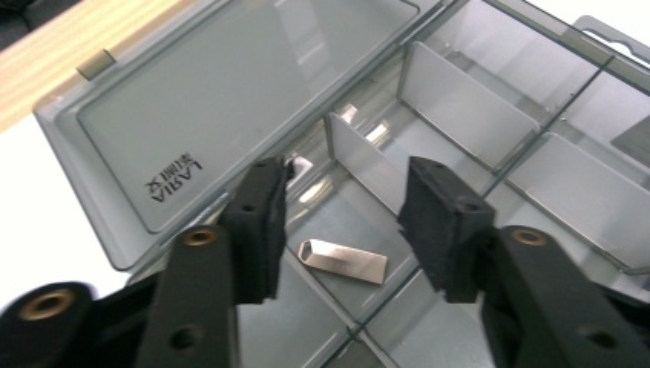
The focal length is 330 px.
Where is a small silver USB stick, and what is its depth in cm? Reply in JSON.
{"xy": [342, 261], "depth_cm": 14.4}
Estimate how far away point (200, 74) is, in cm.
18.6
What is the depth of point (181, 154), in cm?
16.4
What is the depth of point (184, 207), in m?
0.15
